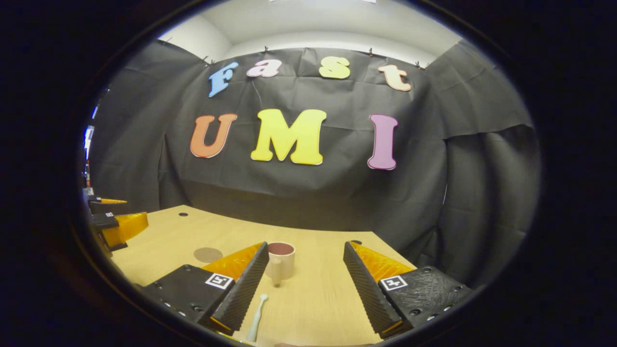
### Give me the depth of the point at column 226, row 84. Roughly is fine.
Depth: 0.73 m.

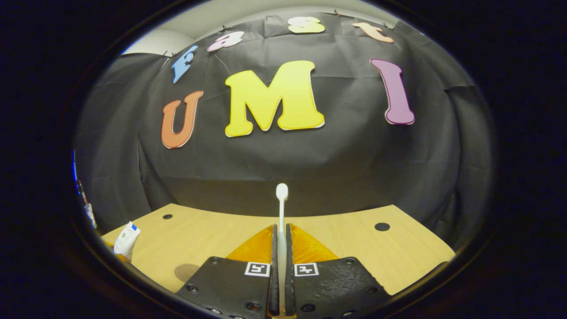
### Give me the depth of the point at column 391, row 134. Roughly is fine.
Depth: 0.37 m.

